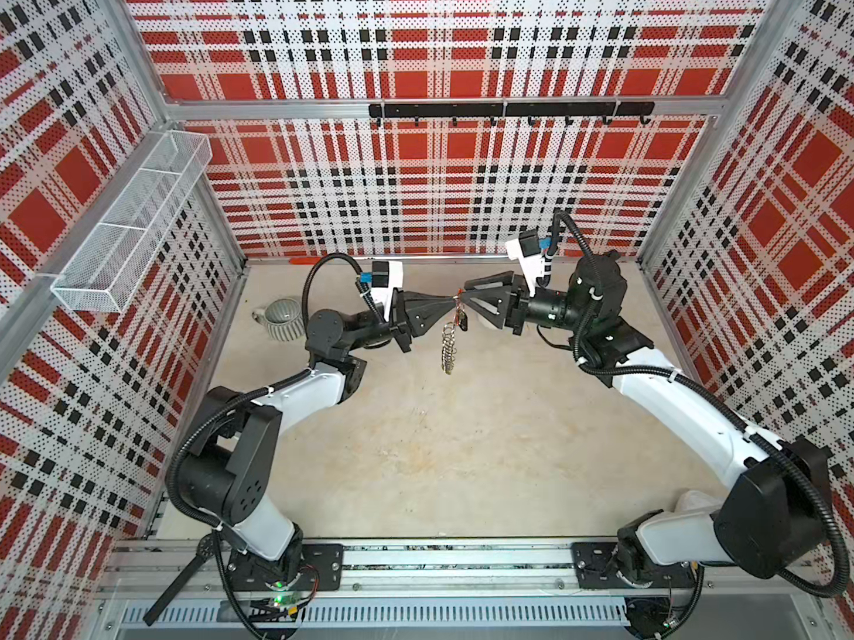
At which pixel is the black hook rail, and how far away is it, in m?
(454, 112), 0.910 m
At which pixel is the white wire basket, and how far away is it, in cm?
(182, 157), 91.2 cm
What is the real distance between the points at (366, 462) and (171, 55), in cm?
90.6
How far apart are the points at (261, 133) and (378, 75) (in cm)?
30.9
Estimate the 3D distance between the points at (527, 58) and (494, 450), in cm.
80.2
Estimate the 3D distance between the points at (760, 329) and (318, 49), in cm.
104.1
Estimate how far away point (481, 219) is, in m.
1.212
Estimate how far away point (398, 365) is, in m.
1.016
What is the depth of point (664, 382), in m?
0.518
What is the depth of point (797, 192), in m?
0.771
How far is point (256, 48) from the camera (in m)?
0.849
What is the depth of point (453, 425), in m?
0.921
